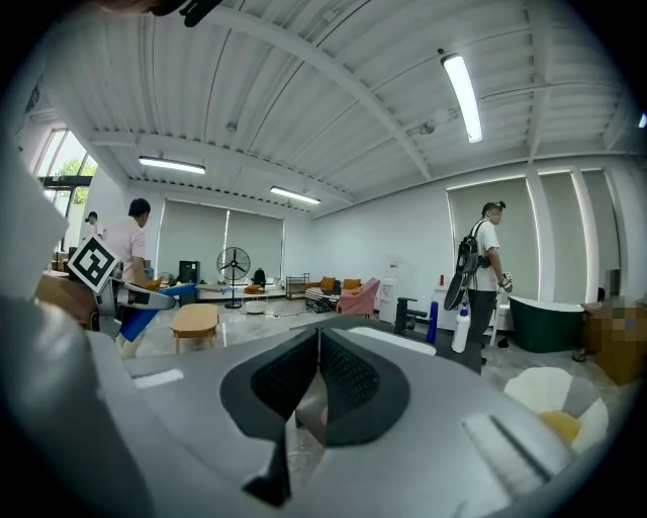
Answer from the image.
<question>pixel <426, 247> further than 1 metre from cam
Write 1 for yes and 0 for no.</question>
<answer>1</answer>
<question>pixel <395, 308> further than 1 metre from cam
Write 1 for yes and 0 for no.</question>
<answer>1</answer>
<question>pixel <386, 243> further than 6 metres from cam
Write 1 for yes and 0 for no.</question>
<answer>0</answer>
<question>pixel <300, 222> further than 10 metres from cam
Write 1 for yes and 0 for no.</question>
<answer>0</answer>
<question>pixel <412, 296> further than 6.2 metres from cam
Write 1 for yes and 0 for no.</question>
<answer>0</answer>
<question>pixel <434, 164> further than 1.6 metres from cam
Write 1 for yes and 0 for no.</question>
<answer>1</answer>
